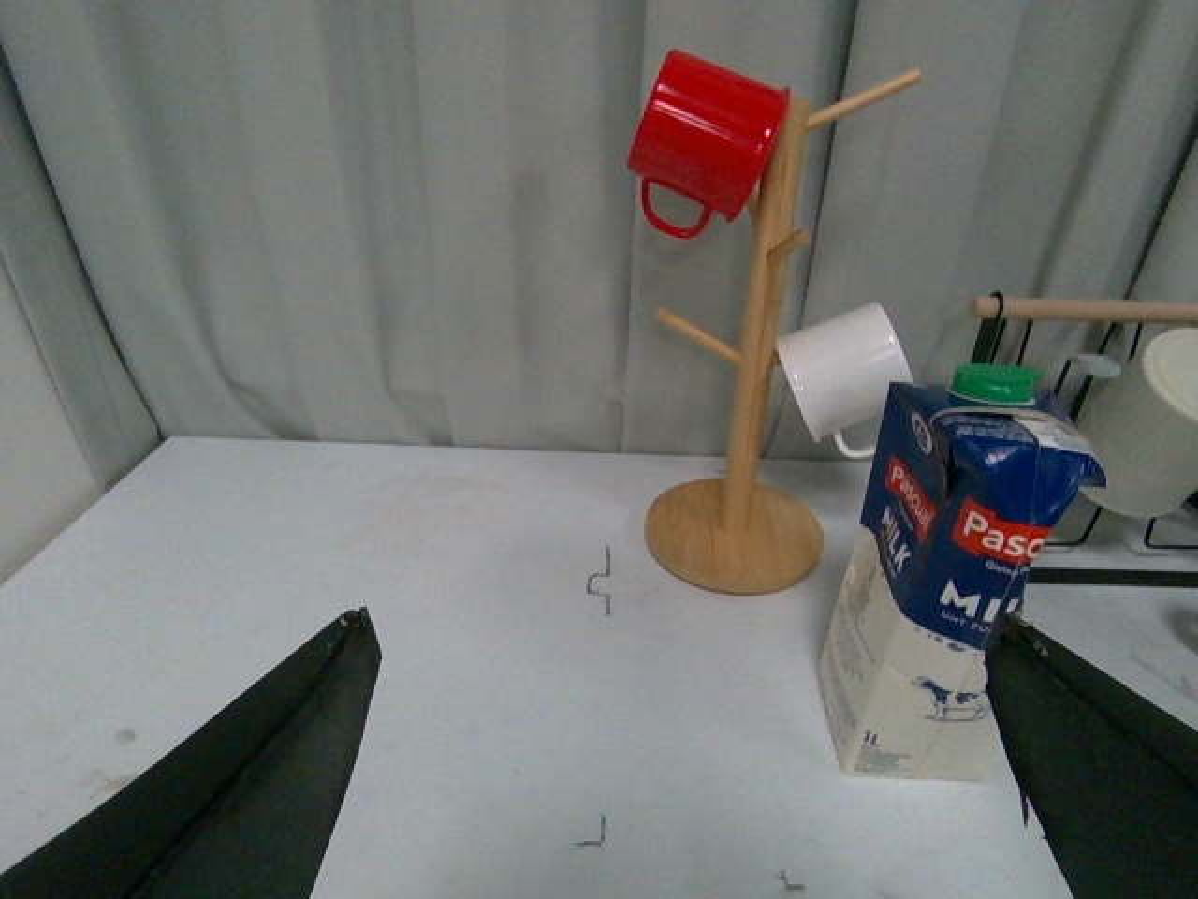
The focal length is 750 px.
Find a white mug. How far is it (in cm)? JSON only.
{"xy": [1137, 422], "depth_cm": 42.9}
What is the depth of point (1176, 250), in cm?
50.4
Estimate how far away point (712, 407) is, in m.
0.591
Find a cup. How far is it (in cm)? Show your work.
Pixel: (708, 126)
Opposite edges: (639, 129), (760, 174)
Size in the image = sqrt((760 - 639)^2 + (174 - 129)^2) = 129 px
Physical size: about 6.5 cm
Distance = focal length * physical size / size in the image = 750 * 6.5 / 129 = 37.8 cm
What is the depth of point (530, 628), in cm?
46.1
